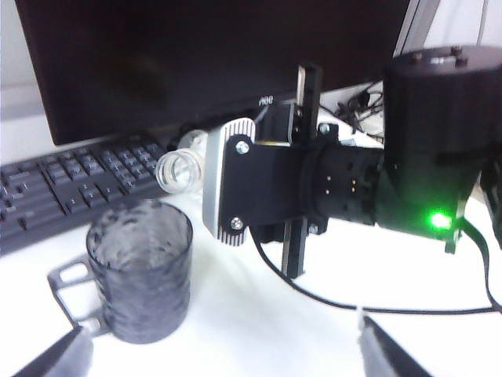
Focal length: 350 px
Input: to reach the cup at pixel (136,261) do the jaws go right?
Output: no
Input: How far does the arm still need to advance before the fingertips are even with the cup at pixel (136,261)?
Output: 19.8 cm in the pointing direction.
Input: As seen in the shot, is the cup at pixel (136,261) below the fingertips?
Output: No.
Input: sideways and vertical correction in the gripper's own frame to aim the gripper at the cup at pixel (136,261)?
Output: Move the gripper 10.7 cm to the left and 14.5 cm down.
